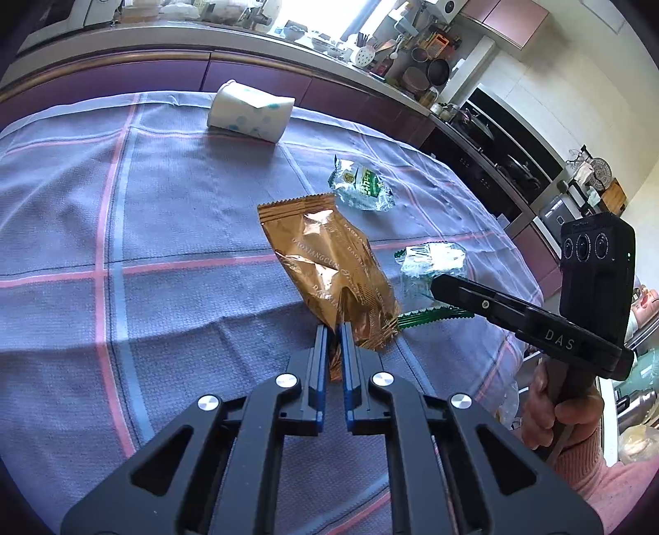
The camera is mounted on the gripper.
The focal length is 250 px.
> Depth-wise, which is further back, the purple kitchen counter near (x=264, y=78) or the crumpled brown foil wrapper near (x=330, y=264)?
The purple kitchen counter
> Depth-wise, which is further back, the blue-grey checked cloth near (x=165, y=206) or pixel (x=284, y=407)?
The blue-grey checked cloth near (x=165, y=206)
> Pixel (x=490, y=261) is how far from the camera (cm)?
34.7 cm
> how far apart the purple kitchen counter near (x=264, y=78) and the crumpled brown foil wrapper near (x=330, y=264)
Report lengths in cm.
64.4 cm
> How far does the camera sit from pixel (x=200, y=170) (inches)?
6.8 in
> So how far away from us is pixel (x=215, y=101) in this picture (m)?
0.179 m
